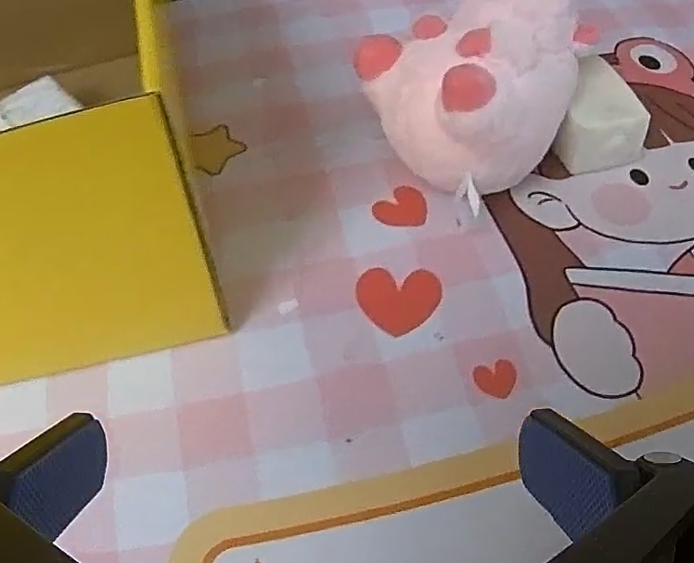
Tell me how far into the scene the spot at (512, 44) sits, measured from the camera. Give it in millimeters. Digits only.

257

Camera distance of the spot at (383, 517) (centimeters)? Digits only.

22.2

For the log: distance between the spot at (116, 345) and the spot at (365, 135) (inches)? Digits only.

6.2

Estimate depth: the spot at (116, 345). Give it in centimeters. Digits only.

25.1

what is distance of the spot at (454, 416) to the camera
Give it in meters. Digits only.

0.243

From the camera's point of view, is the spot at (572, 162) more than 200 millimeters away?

Yes

